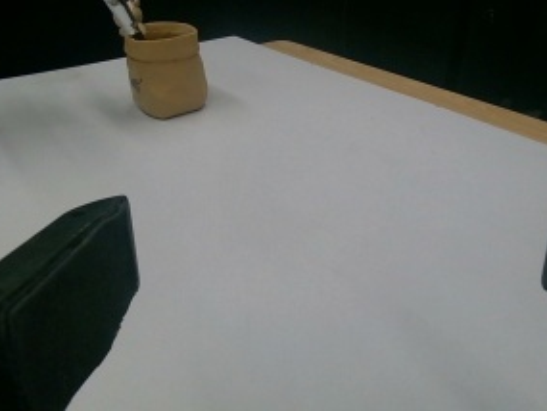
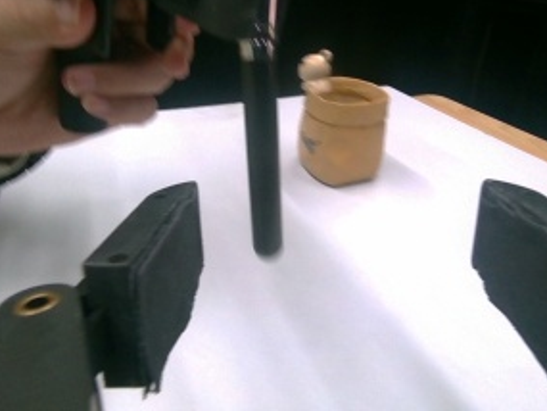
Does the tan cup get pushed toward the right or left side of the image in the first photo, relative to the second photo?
Left
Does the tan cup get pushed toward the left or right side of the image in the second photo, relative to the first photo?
Right
